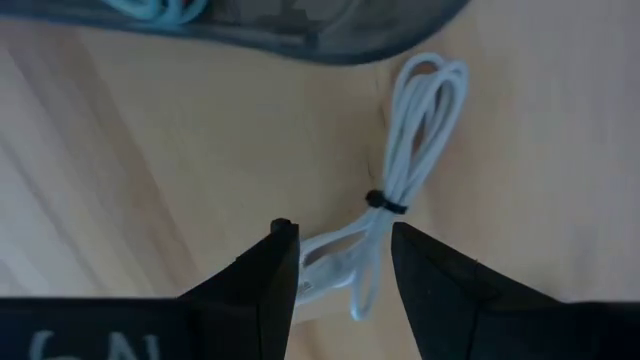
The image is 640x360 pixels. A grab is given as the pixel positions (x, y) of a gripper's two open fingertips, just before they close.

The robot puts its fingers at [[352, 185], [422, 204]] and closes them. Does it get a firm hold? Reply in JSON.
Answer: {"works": true}

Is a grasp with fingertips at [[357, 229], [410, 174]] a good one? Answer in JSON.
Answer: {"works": false, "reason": "too_narrow"}

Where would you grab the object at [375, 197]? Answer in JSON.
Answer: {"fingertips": [[342, 190], [422, 212]]}

